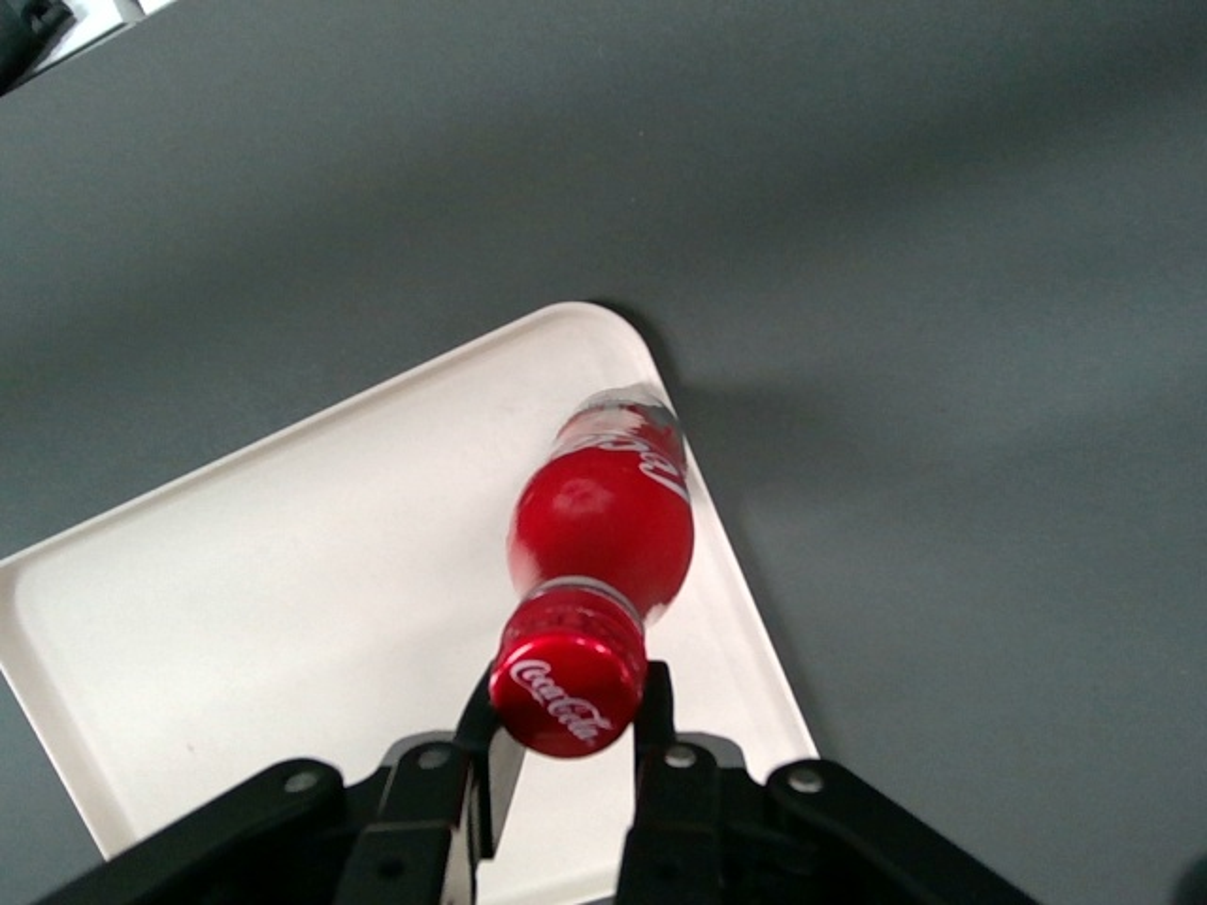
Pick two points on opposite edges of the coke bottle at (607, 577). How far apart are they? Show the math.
True span ~ 4.3 cm
Edge pixels: (508, 541), (671, 601)
Apparent span = sqrt((671 - 508)**2 + (601 - 541)**2) = 174 px
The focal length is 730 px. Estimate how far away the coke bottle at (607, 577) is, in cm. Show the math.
Distance from the camera = focal length * true span / apparent span = 730 * 4.3 / 174 = 18.0 cm
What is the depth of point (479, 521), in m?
0.33
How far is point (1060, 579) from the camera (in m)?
0.30
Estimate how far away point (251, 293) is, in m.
0.33
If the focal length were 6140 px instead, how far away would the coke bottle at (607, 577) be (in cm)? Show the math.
Distance from the camera = focal length * true span / apparent span = 6140 * 4.3 / 174 = 151.7 cm
